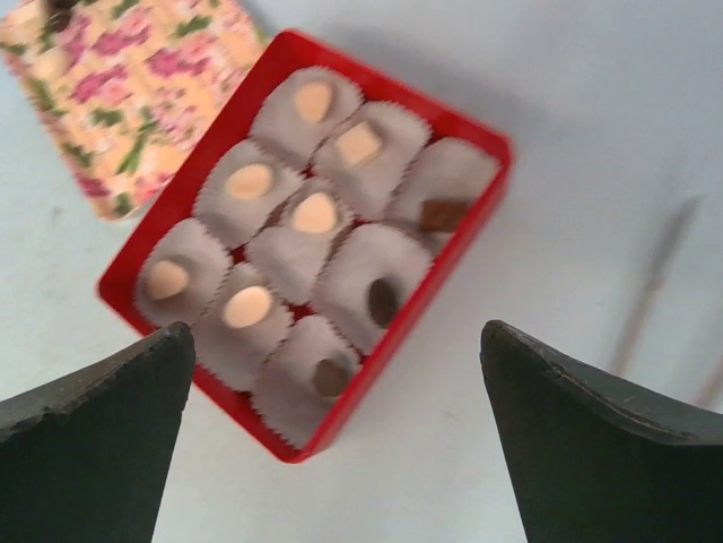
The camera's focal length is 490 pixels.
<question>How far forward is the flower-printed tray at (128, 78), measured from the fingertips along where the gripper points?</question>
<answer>356 millimetres</answer>
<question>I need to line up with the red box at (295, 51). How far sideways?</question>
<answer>32 millimetres left</answer>
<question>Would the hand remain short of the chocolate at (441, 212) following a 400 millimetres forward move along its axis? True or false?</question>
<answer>false</answer>
